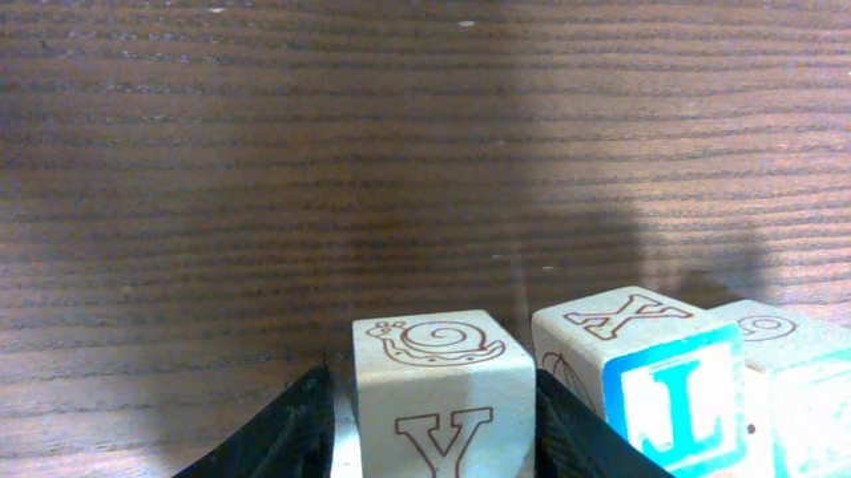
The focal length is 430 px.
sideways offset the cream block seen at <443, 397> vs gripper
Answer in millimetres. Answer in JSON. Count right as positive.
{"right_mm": 4}
